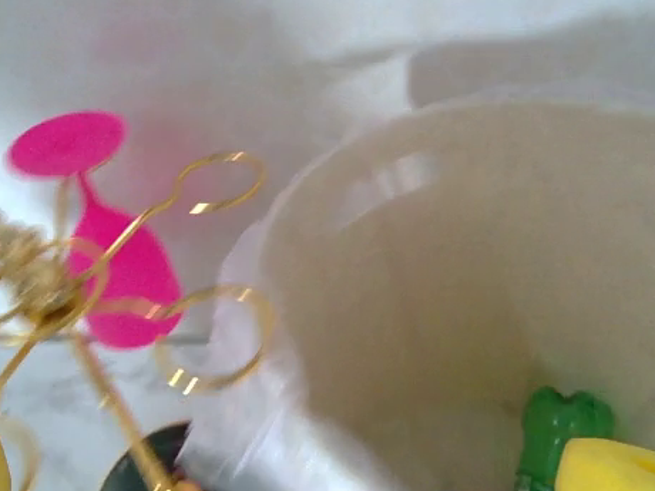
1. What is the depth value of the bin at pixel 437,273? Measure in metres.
Roughly 0.414 m.
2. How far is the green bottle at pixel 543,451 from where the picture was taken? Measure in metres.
Roughly 0.408 m.
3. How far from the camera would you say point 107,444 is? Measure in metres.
Roughly 0.522 m.
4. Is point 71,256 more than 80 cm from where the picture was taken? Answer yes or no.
No.
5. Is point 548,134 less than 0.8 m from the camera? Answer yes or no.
Yes.
